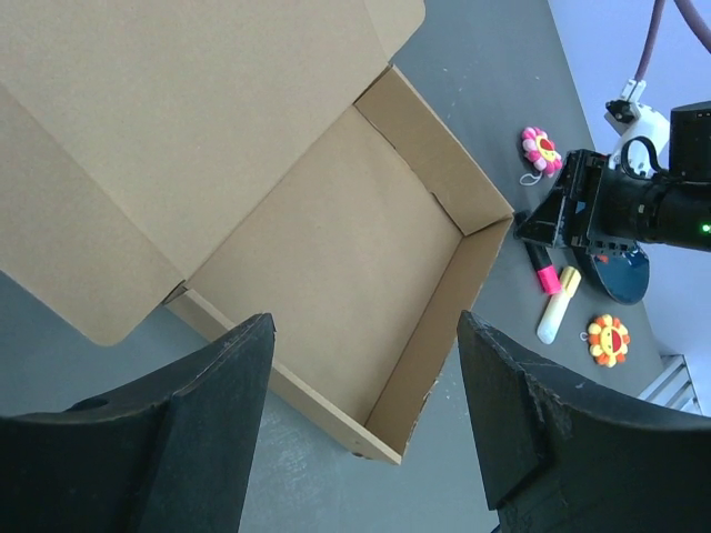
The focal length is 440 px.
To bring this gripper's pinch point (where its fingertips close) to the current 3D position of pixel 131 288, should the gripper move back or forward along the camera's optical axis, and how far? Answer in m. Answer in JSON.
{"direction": "forward", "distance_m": 0.059}

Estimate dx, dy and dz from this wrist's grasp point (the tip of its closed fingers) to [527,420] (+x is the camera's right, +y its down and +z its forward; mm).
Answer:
(32, 11, -64)

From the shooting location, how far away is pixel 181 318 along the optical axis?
0.288 meters

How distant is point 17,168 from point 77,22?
0.071 metres

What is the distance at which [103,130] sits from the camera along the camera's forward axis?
19.9cm

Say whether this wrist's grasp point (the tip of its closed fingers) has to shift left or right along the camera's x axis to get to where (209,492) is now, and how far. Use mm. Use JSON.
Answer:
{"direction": "left", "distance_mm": 33}

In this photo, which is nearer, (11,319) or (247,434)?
(247,434)

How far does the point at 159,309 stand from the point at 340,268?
5.74 inches

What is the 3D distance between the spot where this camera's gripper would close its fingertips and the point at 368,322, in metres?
0.226

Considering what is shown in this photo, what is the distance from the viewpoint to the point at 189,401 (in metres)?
0.081

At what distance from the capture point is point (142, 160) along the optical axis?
8.41 inches

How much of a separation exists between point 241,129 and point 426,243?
22.9 cm

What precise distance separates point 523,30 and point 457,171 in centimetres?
37.6

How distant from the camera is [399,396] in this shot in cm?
34.7

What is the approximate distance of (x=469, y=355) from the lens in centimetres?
13.2

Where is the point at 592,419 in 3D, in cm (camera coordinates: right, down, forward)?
(3.3, 2.2, 6.1)

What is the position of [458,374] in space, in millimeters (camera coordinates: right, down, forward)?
(95, 105, 422)

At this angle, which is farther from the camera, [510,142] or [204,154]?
[510,142]

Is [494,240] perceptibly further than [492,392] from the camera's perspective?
Yes

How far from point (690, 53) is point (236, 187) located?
708mm

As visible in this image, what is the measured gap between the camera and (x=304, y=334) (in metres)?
0.337

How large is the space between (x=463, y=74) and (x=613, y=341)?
15.53 inches

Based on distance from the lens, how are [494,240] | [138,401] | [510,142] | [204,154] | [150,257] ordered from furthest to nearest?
[510,142] → [494,240] → [204,154] → [150,257] → [138,401]

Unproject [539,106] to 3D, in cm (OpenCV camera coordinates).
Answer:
(25.5, -23.1, 61.6)

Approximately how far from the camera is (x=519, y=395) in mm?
90

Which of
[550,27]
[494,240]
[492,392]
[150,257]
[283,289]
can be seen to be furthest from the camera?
[550,27]

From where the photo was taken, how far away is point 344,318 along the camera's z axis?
0.361 metres
